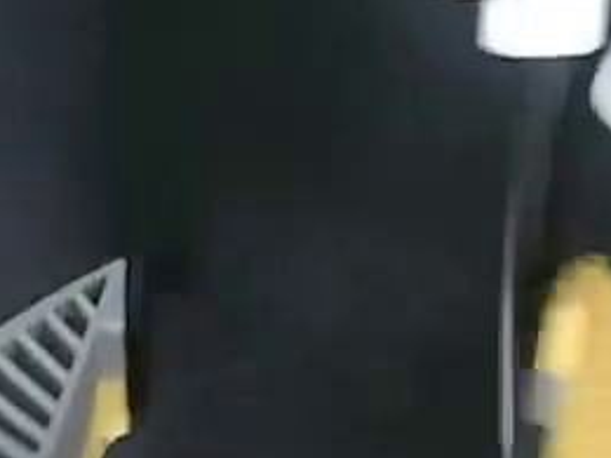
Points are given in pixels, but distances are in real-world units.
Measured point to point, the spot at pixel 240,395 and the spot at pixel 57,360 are 3.1 centimeters apart.
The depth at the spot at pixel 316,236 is 12.5 centimeters.
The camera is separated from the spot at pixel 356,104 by 11.9 centimeters.
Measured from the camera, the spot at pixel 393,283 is 12.8 centimeters away.
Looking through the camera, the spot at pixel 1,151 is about 11.8 centimeters away.
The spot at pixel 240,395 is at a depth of 13.3 centimeters.
